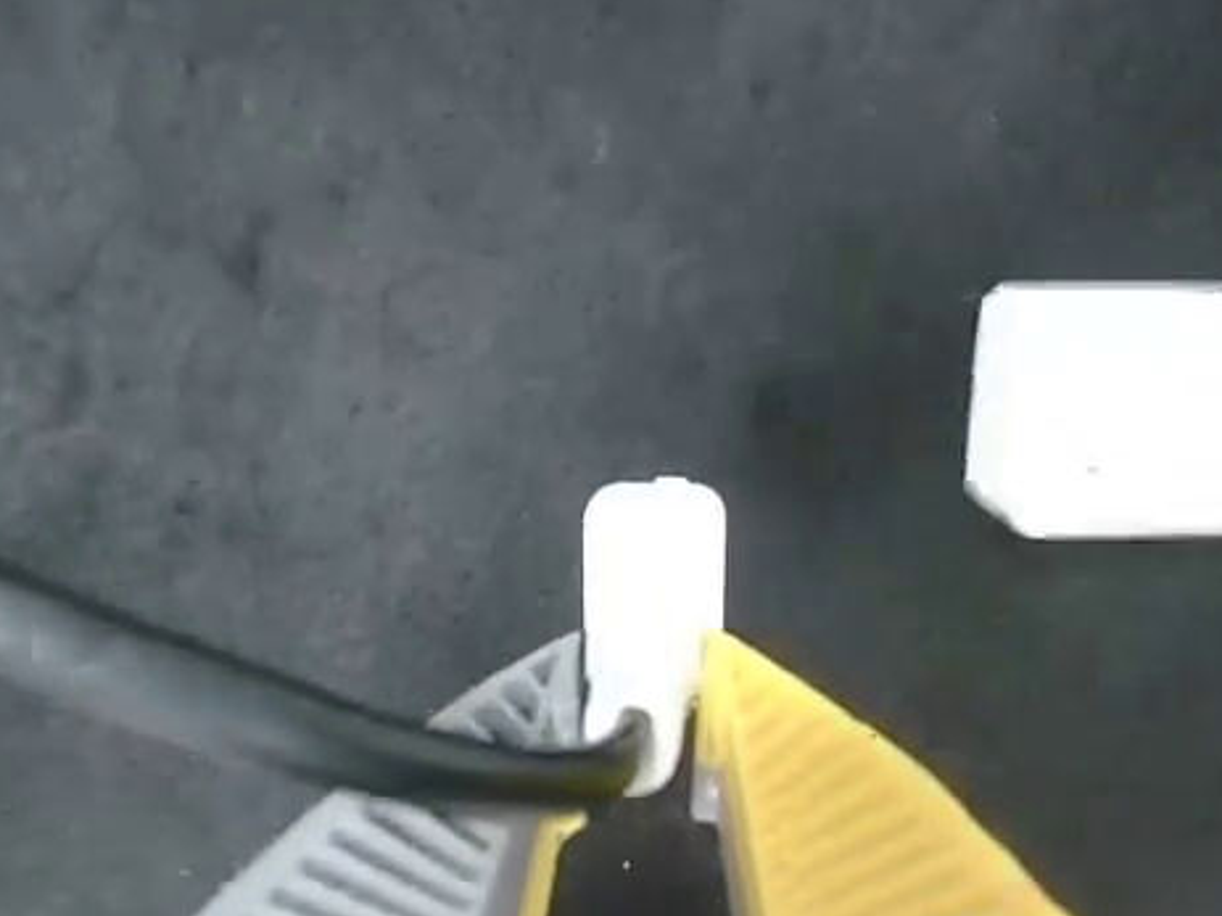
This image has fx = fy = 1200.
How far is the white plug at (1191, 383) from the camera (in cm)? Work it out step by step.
Real size ≈ 3.2 cm
Edge pixels: (1191, 283), (1191, 534)
Apparent size = 534 - 283 = 251 px
Distance from the camera = focal length · real size / apparent size = 1200 · 3.2 / 251 = 15.3 cm
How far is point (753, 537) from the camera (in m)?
0.172
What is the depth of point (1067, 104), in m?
0.156
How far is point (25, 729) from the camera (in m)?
0.174
